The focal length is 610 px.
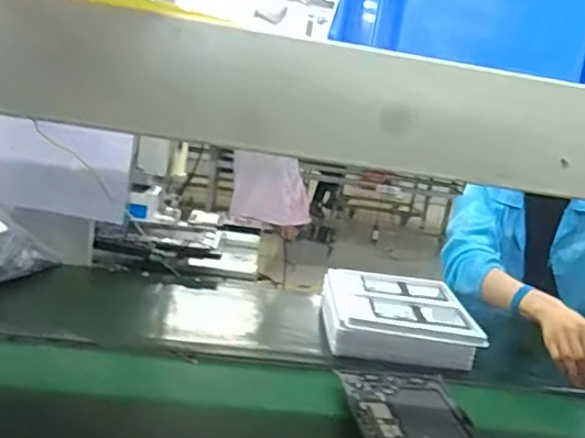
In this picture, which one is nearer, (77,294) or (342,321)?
(342,321)

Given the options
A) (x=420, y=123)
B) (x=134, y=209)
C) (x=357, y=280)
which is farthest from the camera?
(x=134, y=209)

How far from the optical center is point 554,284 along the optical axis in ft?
4.404

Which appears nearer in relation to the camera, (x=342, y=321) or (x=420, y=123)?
(x=420, y=123)

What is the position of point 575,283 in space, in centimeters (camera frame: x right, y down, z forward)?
(62.4, 14.2, 132.2)

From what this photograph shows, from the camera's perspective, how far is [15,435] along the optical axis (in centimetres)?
89.2

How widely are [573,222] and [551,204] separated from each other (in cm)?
6.5

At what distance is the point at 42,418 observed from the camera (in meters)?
0.912

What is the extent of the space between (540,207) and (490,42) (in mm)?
872

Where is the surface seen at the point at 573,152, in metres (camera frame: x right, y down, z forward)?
(0.125, -0.030, 0.268)

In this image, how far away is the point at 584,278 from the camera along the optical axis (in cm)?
131.7

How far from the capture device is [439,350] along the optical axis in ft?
3.246

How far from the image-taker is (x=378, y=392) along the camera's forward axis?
876 mm

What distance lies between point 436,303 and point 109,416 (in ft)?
1.994

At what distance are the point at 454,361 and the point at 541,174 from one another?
792 millimetres

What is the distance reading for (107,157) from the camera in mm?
1213

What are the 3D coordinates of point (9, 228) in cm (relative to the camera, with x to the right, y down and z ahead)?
(-52.0, 1.7, 116.5)

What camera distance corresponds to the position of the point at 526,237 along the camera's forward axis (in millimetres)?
1353

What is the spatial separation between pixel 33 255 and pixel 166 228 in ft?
1.176

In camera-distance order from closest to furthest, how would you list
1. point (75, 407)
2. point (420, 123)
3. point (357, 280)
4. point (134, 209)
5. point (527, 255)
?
point (420, 123)
point (75, 407)
point (357, 280)
point (527, 255)
point (134, 209)

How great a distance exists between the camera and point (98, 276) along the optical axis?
1.262 meters

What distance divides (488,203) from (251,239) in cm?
65.6

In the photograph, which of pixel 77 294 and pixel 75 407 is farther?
pixel 77 294
